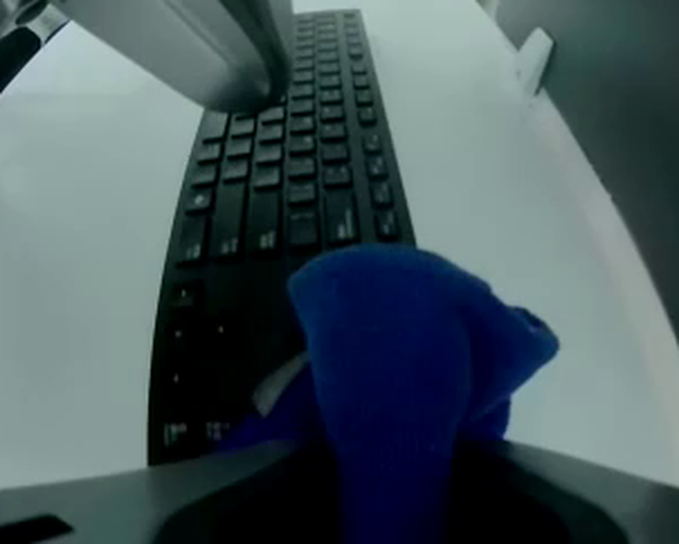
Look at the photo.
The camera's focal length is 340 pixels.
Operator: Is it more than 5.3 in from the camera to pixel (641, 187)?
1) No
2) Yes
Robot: 2
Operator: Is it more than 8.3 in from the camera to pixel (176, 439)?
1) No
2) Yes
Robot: 1
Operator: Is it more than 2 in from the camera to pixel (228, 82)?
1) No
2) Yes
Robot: 2
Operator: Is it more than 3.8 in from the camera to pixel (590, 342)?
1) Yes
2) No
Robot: 1
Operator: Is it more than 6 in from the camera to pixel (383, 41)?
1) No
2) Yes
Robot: 2
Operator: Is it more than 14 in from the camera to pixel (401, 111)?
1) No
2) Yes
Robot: 1
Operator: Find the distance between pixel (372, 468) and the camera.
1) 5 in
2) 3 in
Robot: 2
